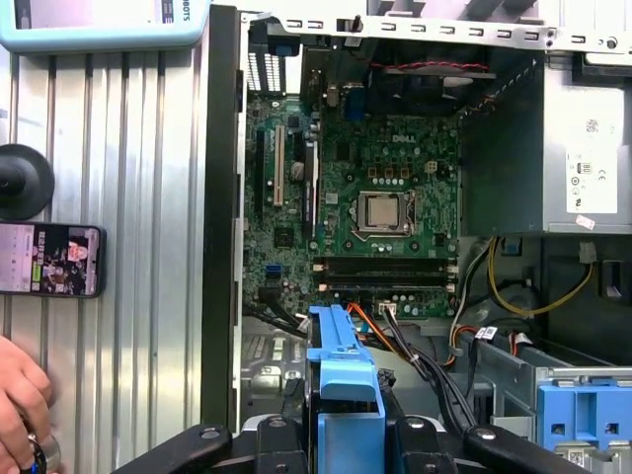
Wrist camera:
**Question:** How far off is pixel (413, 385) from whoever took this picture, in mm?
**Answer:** Looks like 455 mm.

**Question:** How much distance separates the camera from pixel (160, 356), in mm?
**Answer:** About 434 mm from the camera.

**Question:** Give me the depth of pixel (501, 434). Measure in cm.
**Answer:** Somewhere near 10.6 cm.

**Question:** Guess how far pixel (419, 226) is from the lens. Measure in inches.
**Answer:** 17.3 in from the camera.

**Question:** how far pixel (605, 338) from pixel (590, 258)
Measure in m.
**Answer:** It's about 0.075 m.

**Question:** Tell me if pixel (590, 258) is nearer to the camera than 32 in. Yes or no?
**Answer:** Yes.

